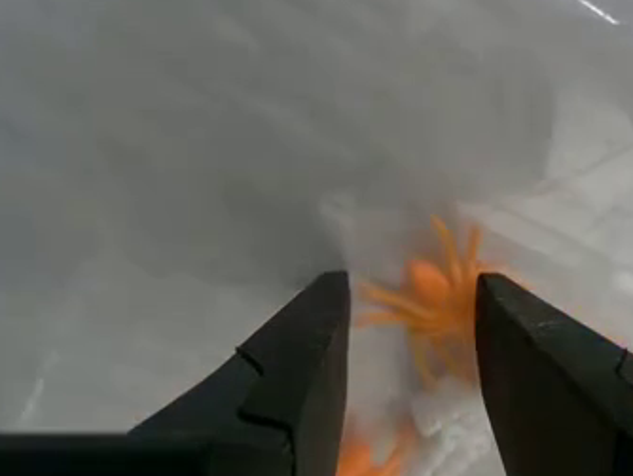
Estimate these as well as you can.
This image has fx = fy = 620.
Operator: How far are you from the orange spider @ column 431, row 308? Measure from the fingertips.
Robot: 0.3 centimeters
